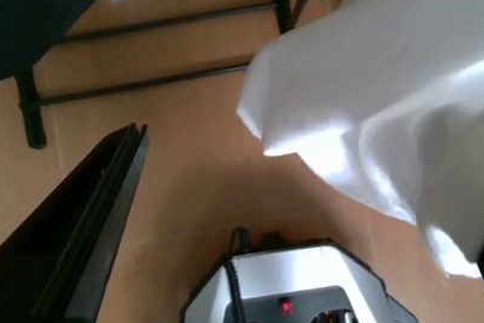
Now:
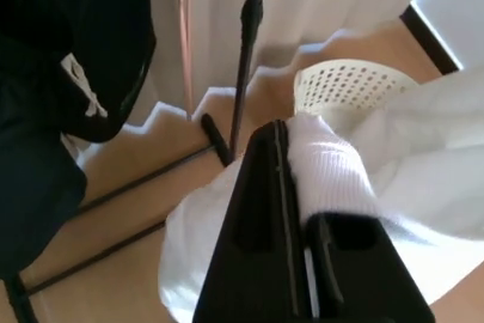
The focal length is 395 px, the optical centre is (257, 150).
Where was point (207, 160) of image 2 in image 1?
[263, 19]
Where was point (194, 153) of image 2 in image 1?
[250, 6]
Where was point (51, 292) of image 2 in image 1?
[64, 109]
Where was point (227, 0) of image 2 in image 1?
out of view
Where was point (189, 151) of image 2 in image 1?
[246, 2]
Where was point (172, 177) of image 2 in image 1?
[219, 27]
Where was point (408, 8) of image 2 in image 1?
out of view
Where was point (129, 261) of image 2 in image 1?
[149, 103]
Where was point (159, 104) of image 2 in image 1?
out of view
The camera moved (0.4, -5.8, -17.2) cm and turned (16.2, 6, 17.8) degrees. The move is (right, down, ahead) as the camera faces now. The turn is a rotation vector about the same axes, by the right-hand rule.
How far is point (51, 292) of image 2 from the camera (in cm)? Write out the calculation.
Match in image 1: (64, 109)
Lens distortion: small
Without the rotation = (64, 109) rotated by (-16.2, -6, -17.8) degrees = (17, 295)
Disparity in x = 17 - 51 = -34 px
Pixels from centre = 17 - 257 = -240 px
Depth = (focal length * move right - pixels from centre * move ahead) / disparity = (395 * 0.4 - (-240) * (-17.2)) / (-34) = (158 - 4128) / (-34) = -3970 / (-34) = 116.8 cm
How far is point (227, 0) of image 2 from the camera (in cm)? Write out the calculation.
Match in image 1: out of view, so can't triangulate
Depth ~ 104.3 cm
